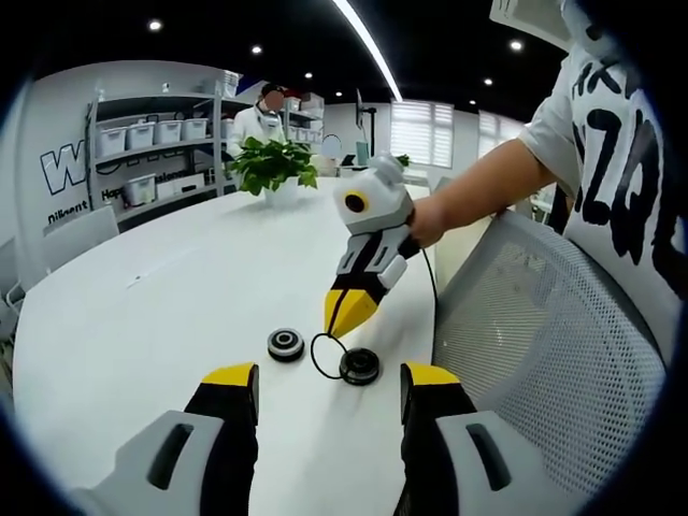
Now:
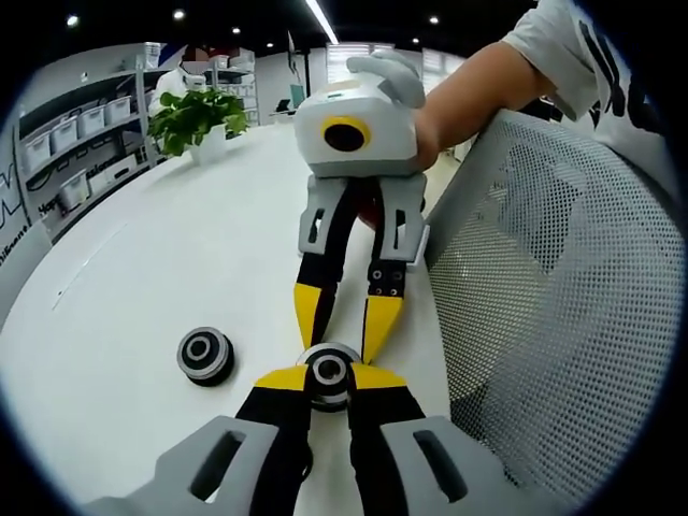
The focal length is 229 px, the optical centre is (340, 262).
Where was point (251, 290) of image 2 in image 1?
[319, 314]
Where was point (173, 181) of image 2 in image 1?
[246, 214]
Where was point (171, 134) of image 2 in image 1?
[251, 175]
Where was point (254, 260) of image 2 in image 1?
[322, 296]
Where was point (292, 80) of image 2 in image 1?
[359, 136]
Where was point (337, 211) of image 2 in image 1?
moved
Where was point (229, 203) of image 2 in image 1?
[303, 251]
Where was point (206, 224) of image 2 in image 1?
[285, 263]
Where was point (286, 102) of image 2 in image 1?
[351, 157]
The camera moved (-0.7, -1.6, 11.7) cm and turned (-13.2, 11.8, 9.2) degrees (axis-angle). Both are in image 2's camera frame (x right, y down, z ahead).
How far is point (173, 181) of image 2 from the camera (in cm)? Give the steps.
Same point in image 1: (246, 214)
Lens distortion: too large to triangulate
Depth: about 52.9 cm
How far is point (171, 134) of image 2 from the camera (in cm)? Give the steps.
Same point in image 1: (251, 175)
Lens distortion: too large to triangulate
Depth: about 50.0 cm
